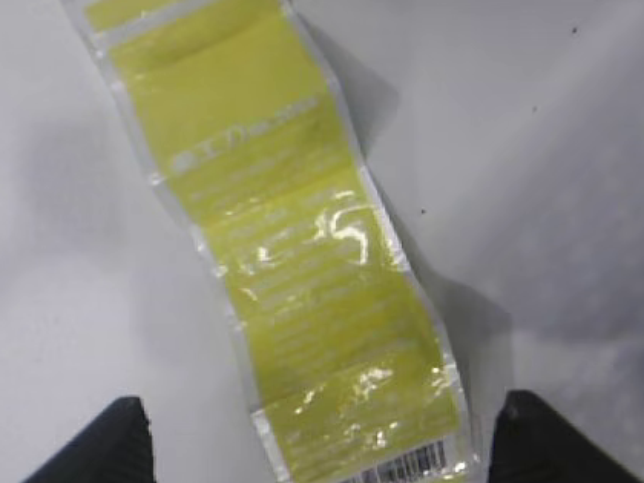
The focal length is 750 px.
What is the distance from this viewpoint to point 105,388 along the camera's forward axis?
0.153 meters

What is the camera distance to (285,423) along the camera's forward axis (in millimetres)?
145

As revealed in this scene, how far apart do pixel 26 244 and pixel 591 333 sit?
117 mm

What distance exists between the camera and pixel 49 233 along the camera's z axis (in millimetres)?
149

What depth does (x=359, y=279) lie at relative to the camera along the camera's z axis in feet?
0.492

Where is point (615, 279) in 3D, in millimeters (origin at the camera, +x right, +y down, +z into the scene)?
(61, 8, 157)

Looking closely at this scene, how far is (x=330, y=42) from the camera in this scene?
0.149m

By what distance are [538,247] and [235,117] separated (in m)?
0.067

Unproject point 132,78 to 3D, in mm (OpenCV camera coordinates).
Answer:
(-36, -31, 144)

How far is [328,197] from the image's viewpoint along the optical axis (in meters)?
0.149

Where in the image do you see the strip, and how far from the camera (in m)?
(295, 259), 0.149 m

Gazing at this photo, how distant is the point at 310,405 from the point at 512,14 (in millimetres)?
87

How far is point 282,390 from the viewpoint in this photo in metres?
0.147

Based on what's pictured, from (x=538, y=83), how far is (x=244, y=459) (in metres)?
0.098

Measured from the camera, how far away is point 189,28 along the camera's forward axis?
14.2cm
